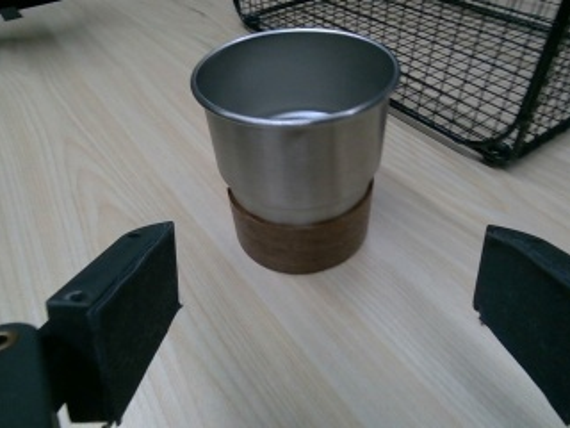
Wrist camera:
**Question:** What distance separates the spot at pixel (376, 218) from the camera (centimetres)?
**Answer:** I'd say 20.4 centimetres.

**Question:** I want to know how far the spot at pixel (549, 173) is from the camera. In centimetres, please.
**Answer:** Roughly 22.0 centimetres from the viewpoint.

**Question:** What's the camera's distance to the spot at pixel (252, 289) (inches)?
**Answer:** Looks like 7.0 inches.

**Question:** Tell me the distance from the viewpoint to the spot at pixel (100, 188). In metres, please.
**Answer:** Around 0.236 metres.

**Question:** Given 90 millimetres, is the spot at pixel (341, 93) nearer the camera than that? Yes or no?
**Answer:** No

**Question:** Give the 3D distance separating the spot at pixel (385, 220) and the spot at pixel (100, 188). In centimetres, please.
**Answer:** Estimated: 16.9 centimetres.

